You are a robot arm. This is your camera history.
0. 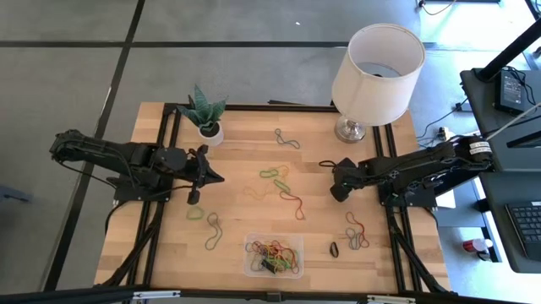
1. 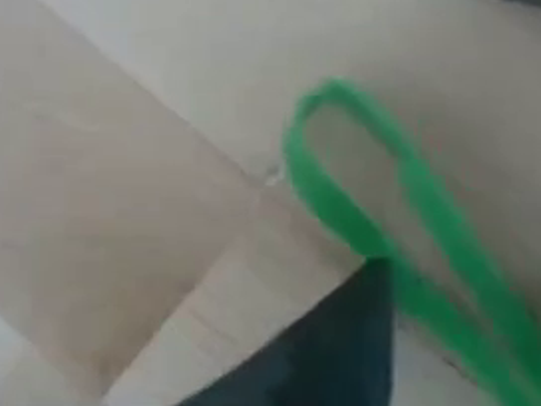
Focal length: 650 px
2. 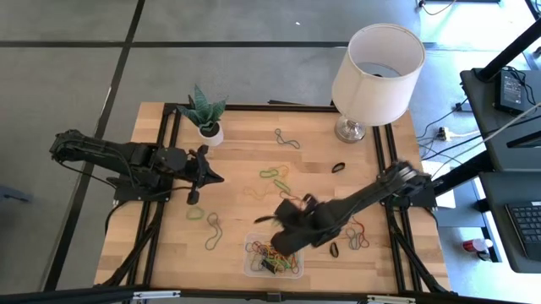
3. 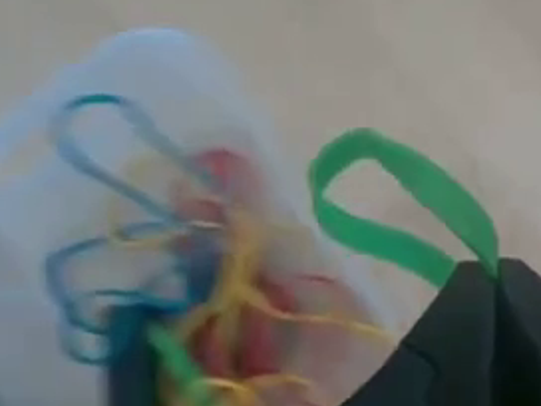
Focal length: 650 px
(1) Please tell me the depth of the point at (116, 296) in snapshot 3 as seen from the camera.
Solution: 294 millimetres
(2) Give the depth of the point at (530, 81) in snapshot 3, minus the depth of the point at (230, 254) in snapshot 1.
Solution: 148 millimetres
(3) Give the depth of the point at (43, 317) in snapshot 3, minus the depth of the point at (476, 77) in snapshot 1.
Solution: 205 millimetres
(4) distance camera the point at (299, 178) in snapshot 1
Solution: 104 millimetres
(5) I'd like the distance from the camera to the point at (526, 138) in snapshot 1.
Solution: 96 millimetres
